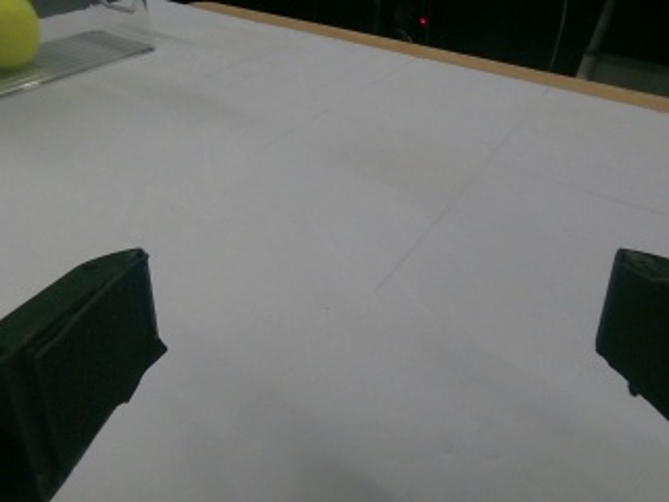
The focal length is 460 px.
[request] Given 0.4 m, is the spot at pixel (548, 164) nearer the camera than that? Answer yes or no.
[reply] yes
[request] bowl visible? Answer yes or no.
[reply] no
